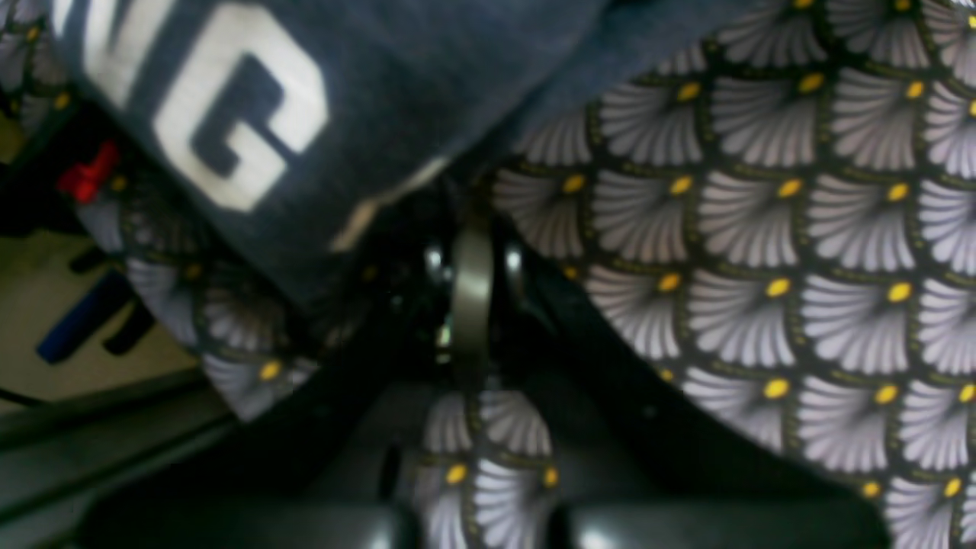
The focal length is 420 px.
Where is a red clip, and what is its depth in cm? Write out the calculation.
Position in the image: (88, 171)
Endpoints: (71, 196), (108, 139)
Size in the image = √((108 − 71)² + (196 − 139)²) = 68 px
Actual size ≈ 2.0 cm
Distance from the camera = focal length × actual size / size in the image = 420 × 2.0 / 68 = 12.4 cm
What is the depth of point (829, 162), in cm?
10.9
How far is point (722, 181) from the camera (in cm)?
11.2
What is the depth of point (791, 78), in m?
0.111
